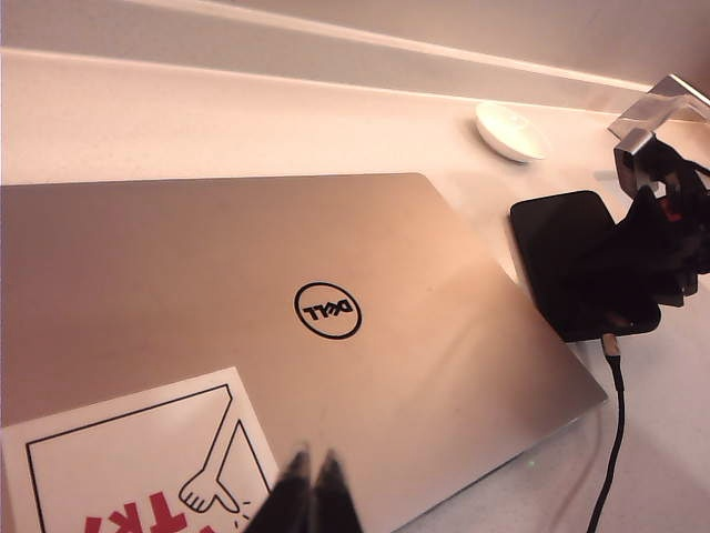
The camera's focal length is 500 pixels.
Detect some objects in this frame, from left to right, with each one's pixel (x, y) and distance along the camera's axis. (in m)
- silver Dell laptop: [361, 318]; 0.291 m
- small white dish: [509, 133]; 0.613 m
- black cable: [611, 351]; 0.369 m

